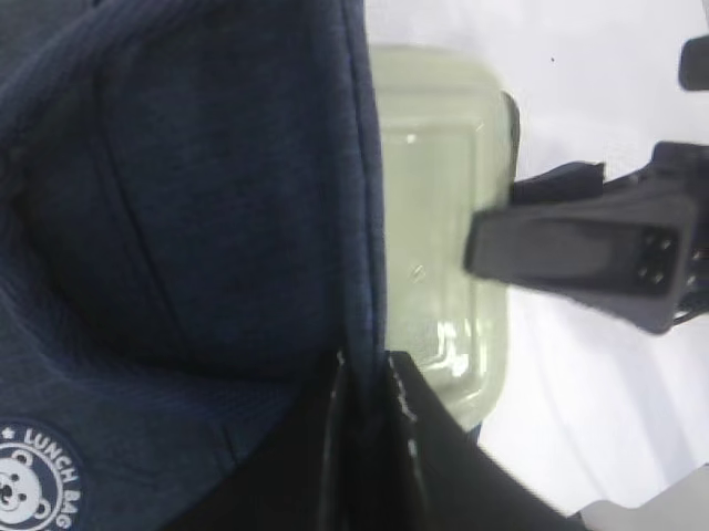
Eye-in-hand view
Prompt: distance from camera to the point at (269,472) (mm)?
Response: approximately 73 millimeters

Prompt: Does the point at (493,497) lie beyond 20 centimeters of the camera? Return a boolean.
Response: false

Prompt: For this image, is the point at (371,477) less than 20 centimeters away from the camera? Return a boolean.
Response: true

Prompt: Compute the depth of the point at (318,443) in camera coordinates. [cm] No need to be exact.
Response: approximately 8 centimeters

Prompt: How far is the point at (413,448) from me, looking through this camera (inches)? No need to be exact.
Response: approximately 3 inches

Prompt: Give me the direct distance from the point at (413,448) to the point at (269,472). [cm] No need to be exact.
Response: approximately 2 centimeters

